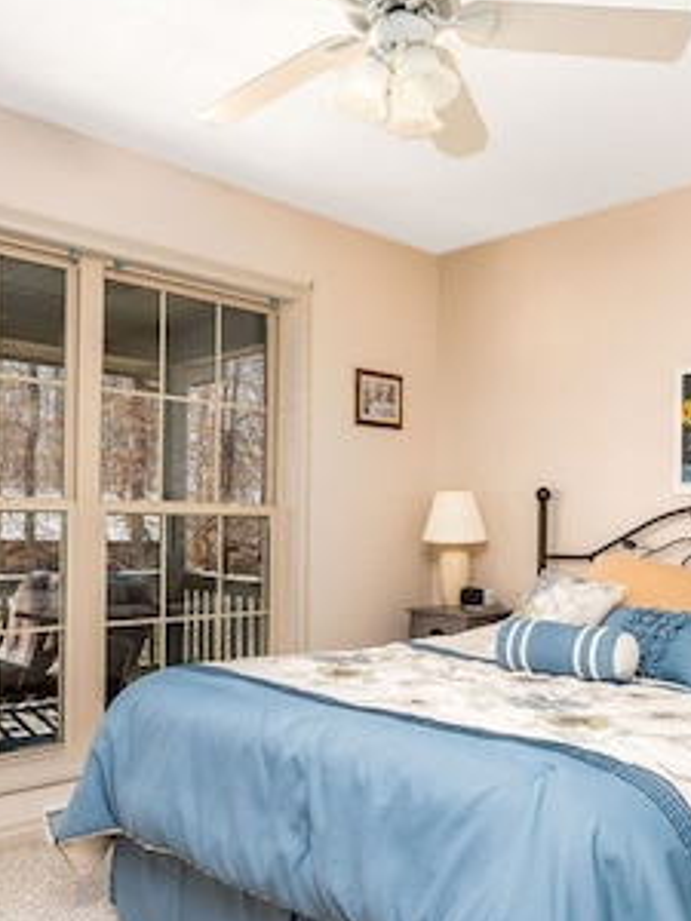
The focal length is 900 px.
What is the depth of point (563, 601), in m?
3.219
